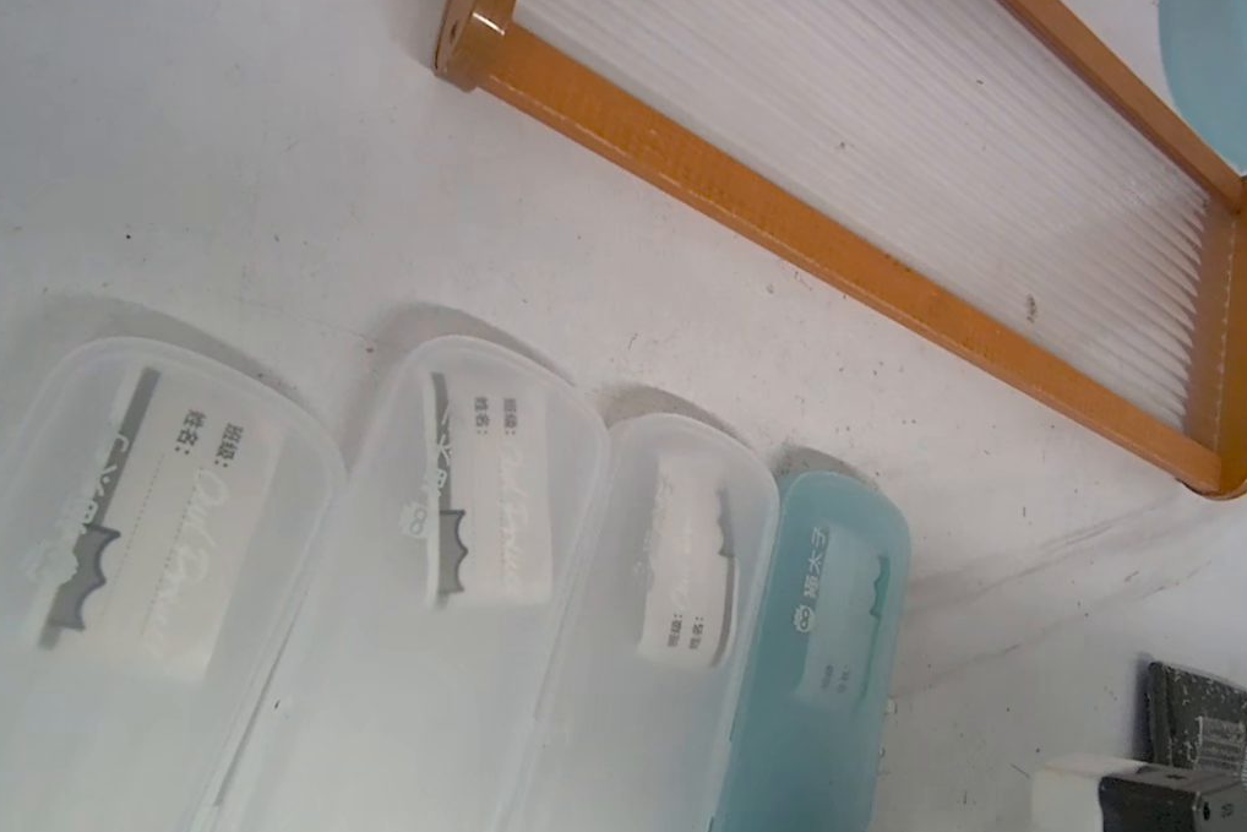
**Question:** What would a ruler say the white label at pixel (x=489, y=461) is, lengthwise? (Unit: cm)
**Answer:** It comes to about 7.1 cm.

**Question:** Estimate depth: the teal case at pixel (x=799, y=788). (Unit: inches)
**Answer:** Roughly 12.4 in.

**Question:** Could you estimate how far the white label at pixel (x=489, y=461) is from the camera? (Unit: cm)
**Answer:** Estimated at 26.6 cm.

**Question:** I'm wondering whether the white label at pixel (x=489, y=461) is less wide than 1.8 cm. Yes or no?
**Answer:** No

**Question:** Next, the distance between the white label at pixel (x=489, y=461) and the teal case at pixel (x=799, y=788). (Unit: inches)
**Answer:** It comes to 6.7 in.

